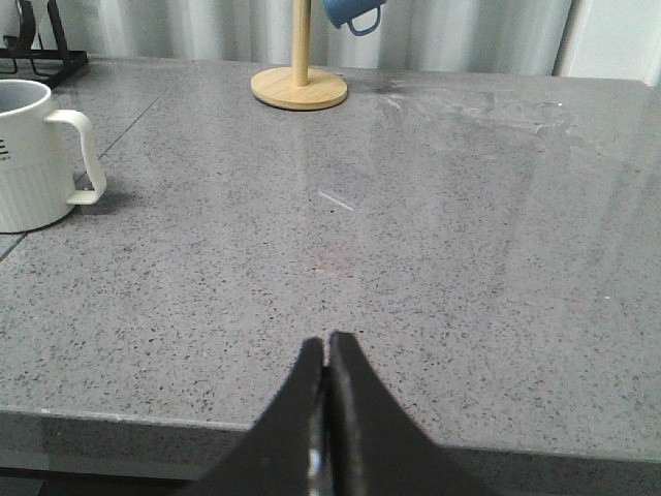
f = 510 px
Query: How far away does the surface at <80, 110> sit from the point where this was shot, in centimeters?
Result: 61.0 cm.
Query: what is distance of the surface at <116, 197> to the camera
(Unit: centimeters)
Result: Approximately 45.0 cm.
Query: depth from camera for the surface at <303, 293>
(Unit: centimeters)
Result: 35.2 cm from the camera.
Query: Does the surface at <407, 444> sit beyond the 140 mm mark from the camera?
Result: no
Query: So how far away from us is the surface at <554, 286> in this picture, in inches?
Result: 14.5 in from the camera.
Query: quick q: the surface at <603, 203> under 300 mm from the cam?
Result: no
